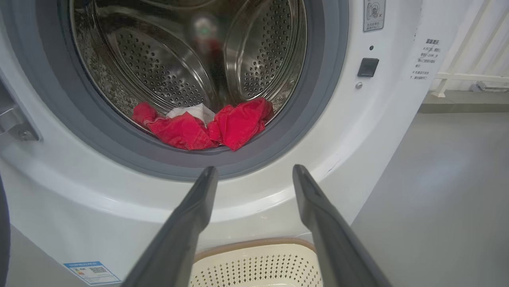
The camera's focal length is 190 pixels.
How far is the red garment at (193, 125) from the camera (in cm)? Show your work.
True span ≈ 19.2 cm
Edge pixels: (147, 127), (265, 123)
Span in pixels = √((265 - 147)² + (127 - 123)²) = 118 px
Depth = focal length × true span / span in pixels = 190 × 19.2 / 118 = 30.9 cm
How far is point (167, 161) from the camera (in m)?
0.280
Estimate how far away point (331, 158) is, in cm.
30.6
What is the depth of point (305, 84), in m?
0.256
